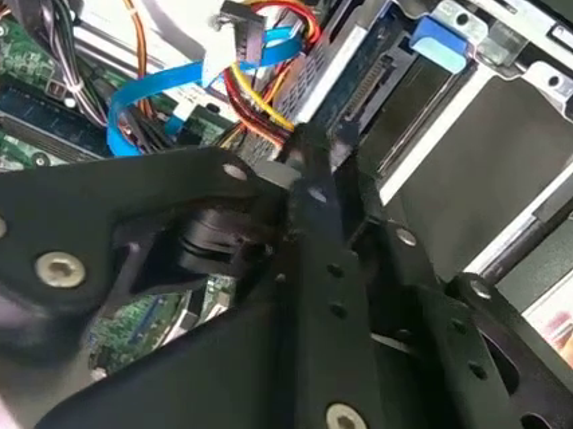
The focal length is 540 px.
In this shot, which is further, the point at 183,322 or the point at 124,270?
the point at 183,322

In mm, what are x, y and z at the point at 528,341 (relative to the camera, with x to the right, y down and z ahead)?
(48, 25, 106)

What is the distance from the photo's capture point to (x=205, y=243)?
107 millimetres

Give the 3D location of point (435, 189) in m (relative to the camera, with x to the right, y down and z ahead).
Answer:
(0.077, -0.013, 0.276)

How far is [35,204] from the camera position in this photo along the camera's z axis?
0.251ft

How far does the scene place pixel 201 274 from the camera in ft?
0.355

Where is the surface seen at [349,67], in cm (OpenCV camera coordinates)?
(2.0, -4.7, 16.9)

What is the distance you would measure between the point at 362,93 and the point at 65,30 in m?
0.141

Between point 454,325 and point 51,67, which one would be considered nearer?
point 454,325

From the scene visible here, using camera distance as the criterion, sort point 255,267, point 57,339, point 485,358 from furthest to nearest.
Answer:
point 255,267, point 485,358, point 57,339

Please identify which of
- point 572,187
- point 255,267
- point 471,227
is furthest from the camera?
point 471,227

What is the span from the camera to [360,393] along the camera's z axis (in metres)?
0.069

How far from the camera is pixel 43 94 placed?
12.33 inches

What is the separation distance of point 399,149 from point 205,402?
13.2cm

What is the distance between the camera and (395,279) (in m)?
0.112

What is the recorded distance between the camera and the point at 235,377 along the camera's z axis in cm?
7.2

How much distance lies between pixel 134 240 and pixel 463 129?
225 mm

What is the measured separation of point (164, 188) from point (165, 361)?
0.035m

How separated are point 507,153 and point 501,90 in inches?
2.05

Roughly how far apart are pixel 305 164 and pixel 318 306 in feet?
0.183

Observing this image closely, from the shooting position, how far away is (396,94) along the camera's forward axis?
16.9cm

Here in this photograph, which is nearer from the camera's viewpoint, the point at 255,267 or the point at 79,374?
the point at 79,374

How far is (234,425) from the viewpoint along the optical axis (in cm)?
6.6
